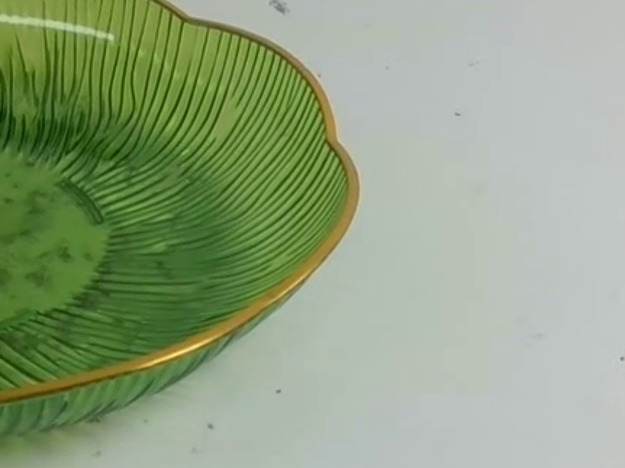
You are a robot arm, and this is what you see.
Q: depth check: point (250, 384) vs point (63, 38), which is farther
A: point (63, 38)
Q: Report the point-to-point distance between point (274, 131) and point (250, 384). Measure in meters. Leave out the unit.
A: 0.10
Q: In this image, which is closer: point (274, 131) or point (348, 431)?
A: point (348, 431)
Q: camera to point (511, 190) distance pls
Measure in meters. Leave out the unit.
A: 0.48
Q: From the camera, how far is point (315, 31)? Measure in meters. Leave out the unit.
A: 0.57
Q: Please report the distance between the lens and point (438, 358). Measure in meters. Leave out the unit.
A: 0.39
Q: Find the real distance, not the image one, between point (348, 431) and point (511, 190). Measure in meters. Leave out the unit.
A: 0.15
